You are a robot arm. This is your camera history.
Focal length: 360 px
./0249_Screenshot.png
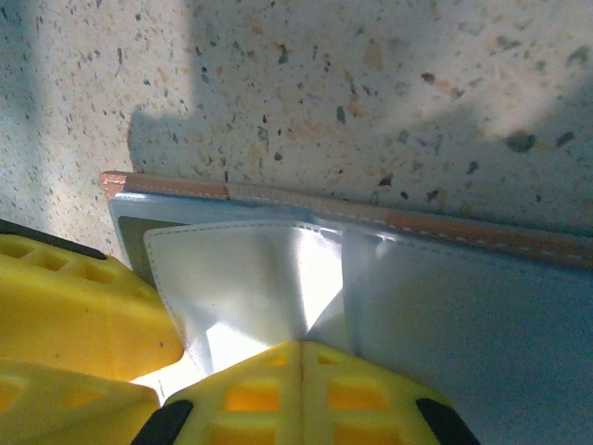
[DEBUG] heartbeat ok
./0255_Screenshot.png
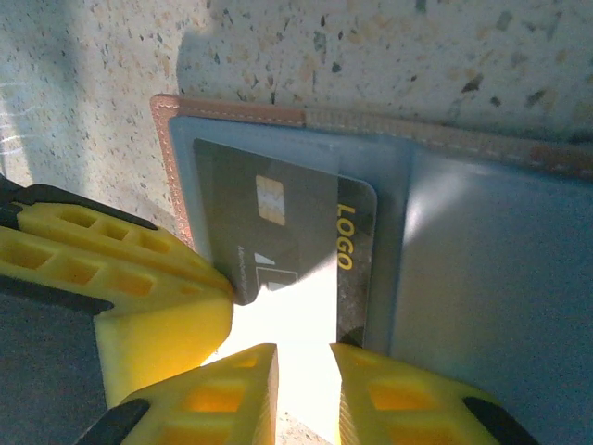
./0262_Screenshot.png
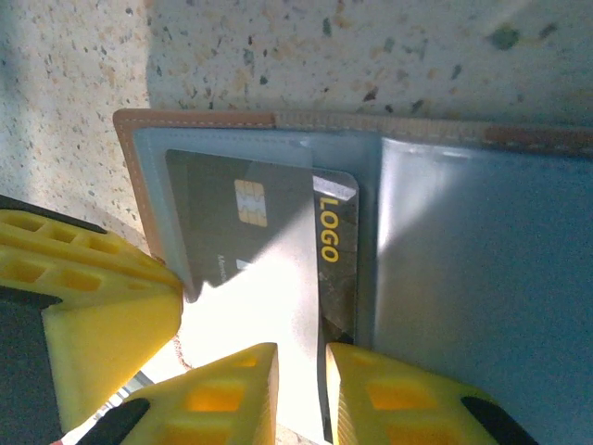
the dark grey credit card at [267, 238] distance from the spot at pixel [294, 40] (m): 0.045
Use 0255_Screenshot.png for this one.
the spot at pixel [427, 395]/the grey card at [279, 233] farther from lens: grey card at [279, 233]
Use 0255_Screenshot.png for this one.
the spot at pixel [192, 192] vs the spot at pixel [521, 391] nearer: spot at pixel [521, 391]
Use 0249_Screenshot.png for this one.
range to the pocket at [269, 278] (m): 0.088
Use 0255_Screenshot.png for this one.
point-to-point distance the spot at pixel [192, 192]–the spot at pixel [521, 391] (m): 0.095
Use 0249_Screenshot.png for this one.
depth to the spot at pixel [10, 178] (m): 0.203
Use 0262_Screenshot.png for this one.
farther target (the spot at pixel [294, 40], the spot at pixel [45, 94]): spot at pixel [45, 94]
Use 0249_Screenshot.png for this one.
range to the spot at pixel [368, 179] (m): 0.072
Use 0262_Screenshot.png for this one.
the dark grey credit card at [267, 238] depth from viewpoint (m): 0.090
